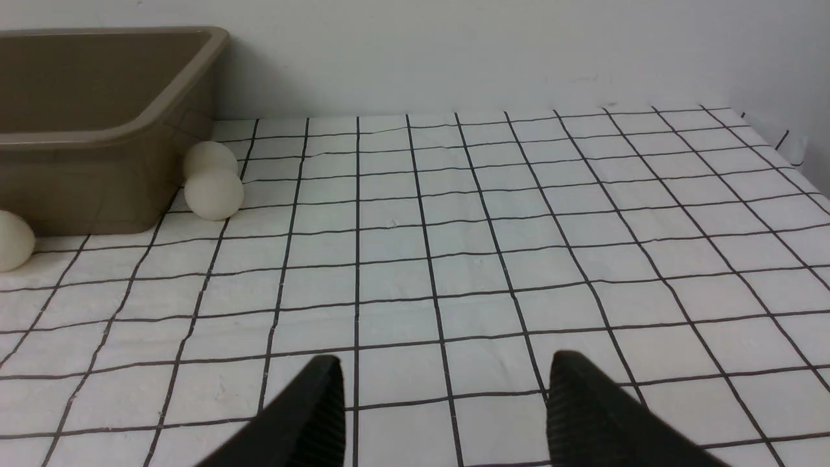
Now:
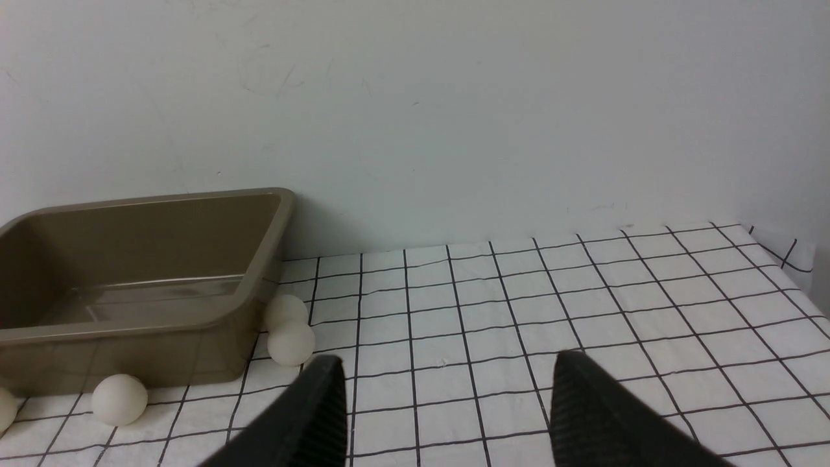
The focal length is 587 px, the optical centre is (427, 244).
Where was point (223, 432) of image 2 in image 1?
[123, 281]
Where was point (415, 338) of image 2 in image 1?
[363, 200]
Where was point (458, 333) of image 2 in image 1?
[413, 197]
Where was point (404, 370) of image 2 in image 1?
[348, 229]
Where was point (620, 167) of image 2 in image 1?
[609, 30]
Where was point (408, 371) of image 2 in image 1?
[352, 230]
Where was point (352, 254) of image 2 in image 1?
[297, 118]
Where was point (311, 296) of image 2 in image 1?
[245, 155]
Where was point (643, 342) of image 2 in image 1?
[622, 212]
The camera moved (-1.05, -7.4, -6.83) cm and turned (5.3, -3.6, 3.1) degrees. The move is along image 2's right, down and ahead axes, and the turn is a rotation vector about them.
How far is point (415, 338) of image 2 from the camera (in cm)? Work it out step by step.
In image 1: (363, 200)
Lens distortion: small
Without the rotation = (363, 200) rotated by (-5.3, 3.6, -3.1) degrees = (399, 257)
Parallax in y = 257 - 338 = -81 px
Pixels from centre = 257 - 244 = 13 px
Depth = (focal length * move down - pixels from centre * move ahead) / parallax = (587 * (-7.4) - 13 * (-6.83)) / (-81) = (-4343.8 - (-88.79)) / (-81) = -4255.01 / (-81) = 52.5 cm
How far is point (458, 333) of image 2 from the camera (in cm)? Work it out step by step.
In image 1: (413, 197)
Lens distortion: small
Without the rotation = (413, 197) rotated by (-5.3, 3.6, -3.1) degrees = (449, 251)
Parallax in y = 251 - 333 = -82 px
Pixels from centre = 251 - 244 = 7 px
Depth = (focal length * move down - pixels from centre * move ahead) / parallax = (587 * (-7.4) - 7 * (-6.83)) / (-82) = (-4343.8 - (-47.81)) / (-82) = -4295.99 / (-82) = 52.4 cm
